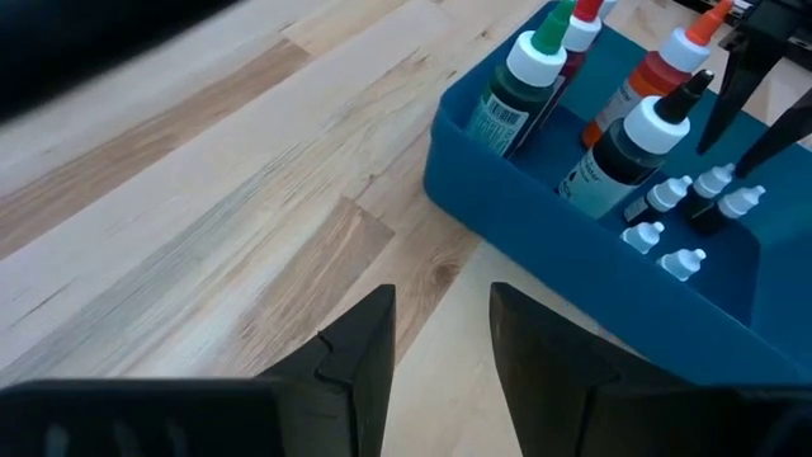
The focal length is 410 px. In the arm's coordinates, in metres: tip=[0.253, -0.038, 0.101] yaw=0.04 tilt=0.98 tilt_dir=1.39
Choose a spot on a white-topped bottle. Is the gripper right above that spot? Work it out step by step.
White-topped bottle: at (661, 198)
Spot straight below the gripper: (361, 395)
Gap right in the image: about 0.187 m
Gap up in the image: about 0.128 m
Image right, in the arm's axes = (cos(yaw), sin(yaw)) = (cos(0.04), sin(0.04)) = (0.999, 0.040)
Image up, in the arm's axes = (-sin(yaw), cos(yaw)) = (-0.040, 0.999)
Move = gap right * image right + gap up * image up = 0.187 * (0.999, 0.040) + 0.128 * (-0.040, 0.999) = (0.182, 0.135) m
Goal = tip + move = (0.253, -0.038) + (0.182, 0.135) = (0.435, 0.097) m
Distance to move = sqrt(0.182^2 + 0.135^2) = 0.227 m
Lined up (within 0.02 m)? 0.227 >= 0.02, so no
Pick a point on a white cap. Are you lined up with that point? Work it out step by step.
White cap: at (534, 67)
Spot straight below the gripper: (361, 395)
Gap right in the image: about 0.060 m
Gap up in the image: about 0.143 m
Image right, in the arm's axes = (cos(yaw), sin(yaw)) = (cos(0.04), sin(0.04)) = (0.999, 0.040)
Image up, in the arm's axes = (-sin(yaw), cos(yaw)) = (-0.040, 0.999)
Move = gap right * image right + gap up * image up = 0.060 * (0.999, 0.040) + 0.143 * (-0.040, 0.999) = (0.054, 0.145) m
Goal = tip + move = (0.253, -0.038) + (0.054, 0.145) = (0.307, 0.107) m
Distance to move = sqrt(0.054^2 + 0.145^2) = 0.155 m
Lined up (within 0.02 m)? 0.155 >= 0.02, so no
